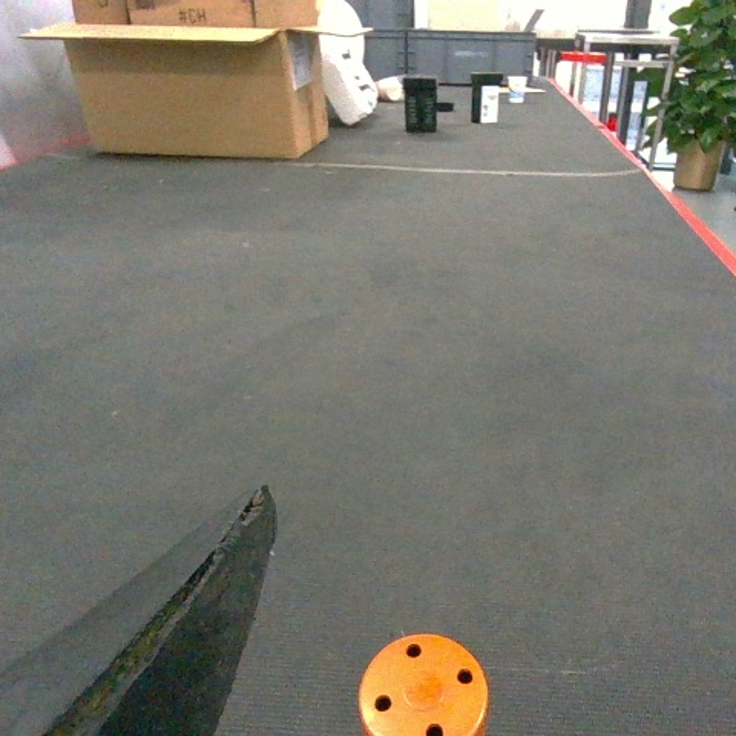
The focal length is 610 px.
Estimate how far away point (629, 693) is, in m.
0.298
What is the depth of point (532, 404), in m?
0.523
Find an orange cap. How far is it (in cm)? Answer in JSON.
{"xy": [423, 692], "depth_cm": 21.9}
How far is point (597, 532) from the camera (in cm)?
39.1
